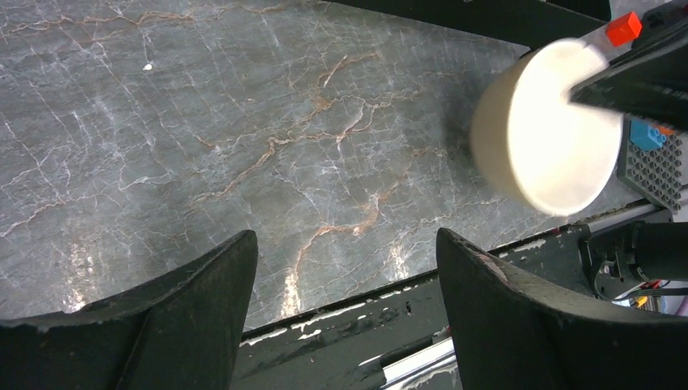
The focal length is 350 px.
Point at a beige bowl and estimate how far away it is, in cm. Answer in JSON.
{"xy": [545, 140], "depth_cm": 27.6}
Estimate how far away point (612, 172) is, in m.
0.414
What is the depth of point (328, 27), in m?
0.254
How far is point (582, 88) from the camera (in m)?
0.252
